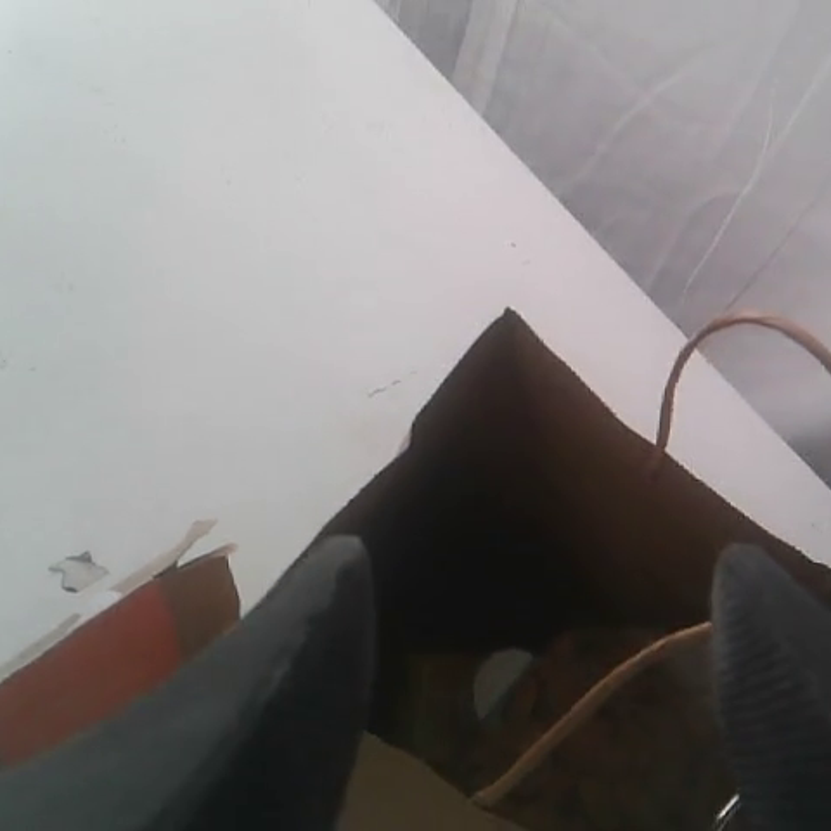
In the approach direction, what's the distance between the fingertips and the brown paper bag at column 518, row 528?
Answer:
8.3 in
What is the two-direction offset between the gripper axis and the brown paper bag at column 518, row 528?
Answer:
Left by 0.3 in, then down by 4.4 in
